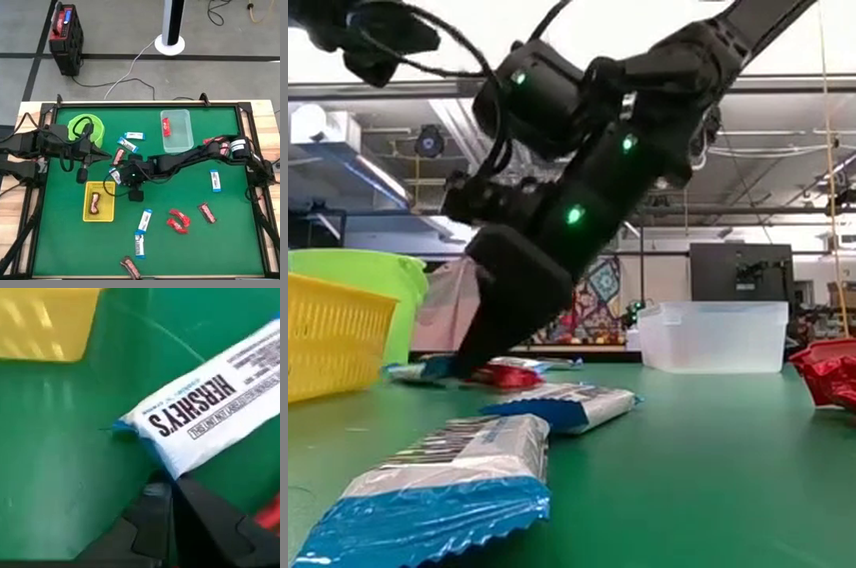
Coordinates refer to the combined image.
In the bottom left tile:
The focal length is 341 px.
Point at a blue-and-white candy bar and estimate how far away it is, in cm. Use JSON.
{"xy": [232, 387], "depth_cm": 11.2}
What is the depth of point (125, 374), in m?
0.134
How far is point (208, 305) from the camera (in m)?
0.149
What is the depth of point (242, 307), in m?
0.150
